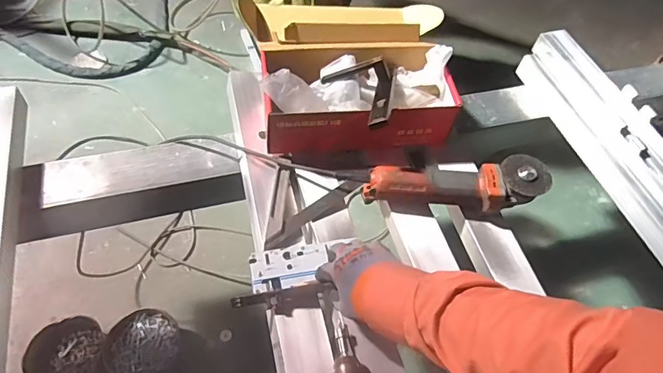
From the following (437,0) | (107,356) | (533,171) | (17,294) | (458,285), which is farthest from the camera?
(437,0)

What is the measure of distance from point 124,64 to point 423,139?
4.556 ft

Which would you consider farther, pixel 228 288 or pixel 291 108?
pixel 228 288

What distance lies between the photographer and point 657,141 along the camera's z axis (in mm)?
950

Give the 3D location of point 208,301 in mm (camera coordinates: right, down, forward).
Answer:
(-328, 306, 1241)

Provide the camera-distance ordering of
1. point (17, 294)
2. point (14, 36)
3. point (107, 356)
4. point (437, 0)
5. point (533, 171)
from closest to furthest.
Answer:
point (533, 171) → point (107, 356) → point (17, 294) → point (14, 36) → point (437, 0)

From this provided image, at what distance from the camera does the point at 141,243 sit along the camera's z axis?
1343mm

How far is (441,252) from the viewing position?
76.7 centimetres

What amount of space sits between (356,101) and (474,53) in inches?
56.07

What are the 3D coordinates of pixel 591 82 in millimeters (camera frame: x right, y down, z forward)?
(594, -239, 1066)

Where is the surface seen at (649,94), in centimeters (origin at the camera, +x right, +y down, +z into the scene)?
(84.1, -24.4, 123.1)

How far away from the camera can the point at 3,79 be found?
1.695 m

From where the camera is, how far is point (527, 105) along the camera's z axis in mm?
1089

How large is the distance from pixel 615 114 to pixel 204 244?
1.085 m

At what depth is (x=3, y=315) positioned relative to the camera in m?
0.670

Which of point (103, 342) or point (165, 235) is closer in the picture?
point (103, 342)

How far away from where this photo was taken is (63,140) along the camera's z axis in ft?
5.190

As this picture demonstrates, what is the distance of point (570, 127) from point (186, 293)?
1024 millimetres

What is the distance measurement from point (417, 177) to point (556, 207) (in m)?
1.096

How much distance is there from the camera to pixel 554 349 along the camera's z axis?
36.6 cm

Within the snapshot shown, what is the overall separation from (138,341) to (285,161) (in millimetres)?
645

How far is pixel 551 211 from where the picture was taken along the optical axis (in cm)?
163.3

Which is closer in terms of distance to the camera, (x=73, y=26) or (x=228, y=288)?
(x=228, y=288)
